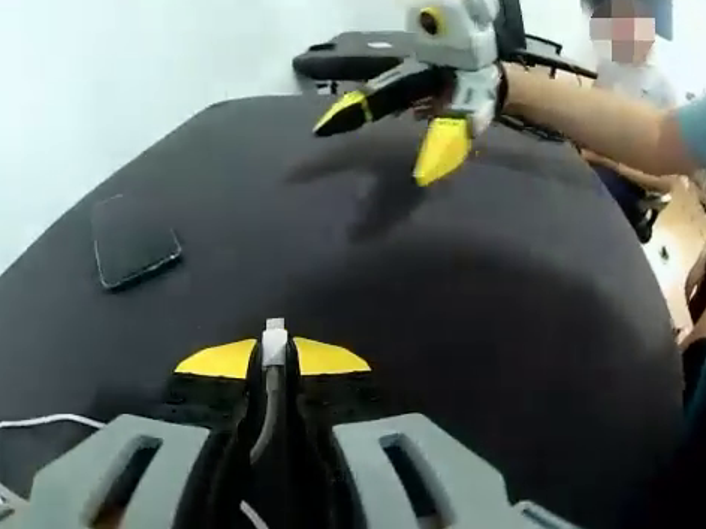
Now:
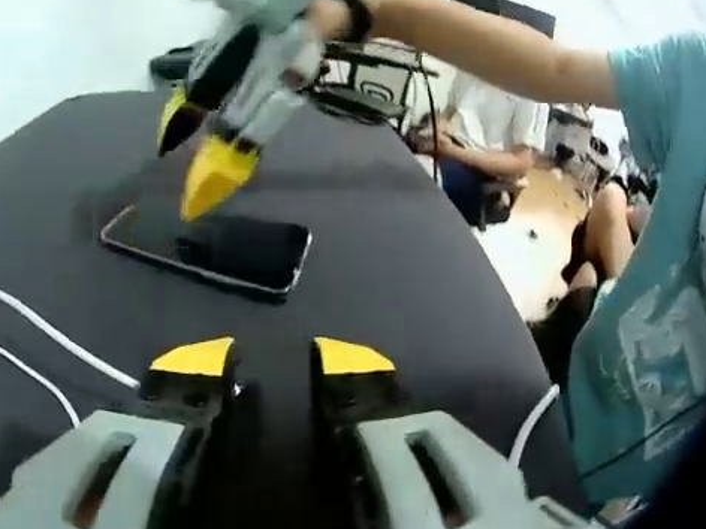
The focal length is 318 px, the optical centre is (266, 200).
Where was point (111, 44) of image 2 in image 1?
[252, 44]
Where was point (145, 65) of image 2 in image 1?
[286, 65]
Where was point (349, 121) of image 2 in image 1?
[528, 134]
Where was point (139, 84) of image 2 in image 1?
[280, 86]
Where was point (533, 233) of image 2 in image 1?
[664, 252]
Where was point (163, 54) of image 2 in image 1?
[304, 52]
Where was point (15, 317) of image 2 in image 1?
hidden
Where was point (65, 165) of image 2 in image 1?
[224, 188]
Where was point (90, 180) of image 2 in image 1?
[261, 211]
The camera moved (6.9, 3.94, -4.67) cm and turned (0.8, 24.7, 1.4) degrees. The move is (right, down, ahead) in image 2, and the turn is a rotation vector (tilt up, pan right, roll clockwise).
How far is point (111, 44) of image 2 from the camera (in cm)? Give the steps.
Same point in image 1: (252, 44)
Lens distortion: too large to triangulate
Depth ≈ 74.8 cm
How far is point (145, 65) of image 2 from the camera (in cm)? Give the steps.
Same point in image 1: (286, 65)
Lens distortion: too large to triangulate
Depth ≈ 100.7 cm
